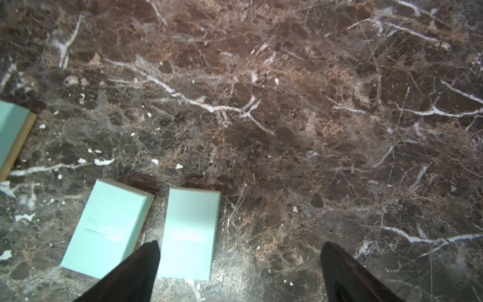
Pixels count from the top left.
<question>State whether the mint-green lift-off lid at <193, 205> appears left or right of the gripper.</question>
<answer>left</answer>
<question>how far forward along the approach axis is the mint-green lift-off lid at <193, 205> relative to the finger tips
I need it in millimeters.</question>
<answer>70 millimetres</answer>
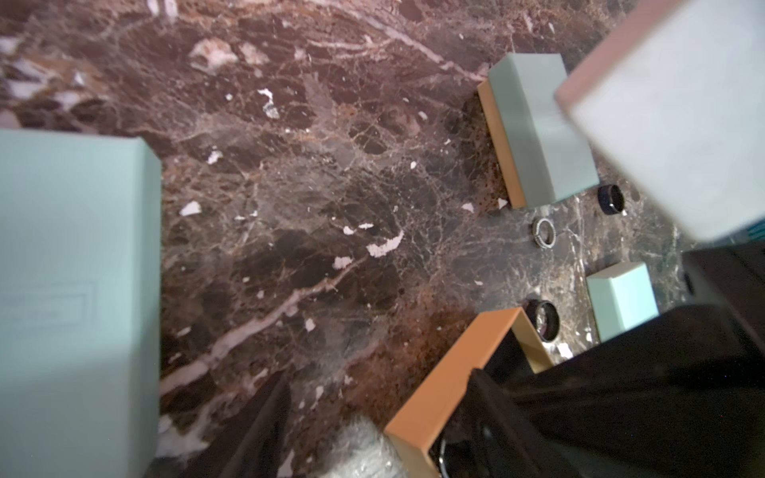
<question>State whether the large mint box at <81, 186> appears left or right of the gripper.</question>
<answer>left</answer>
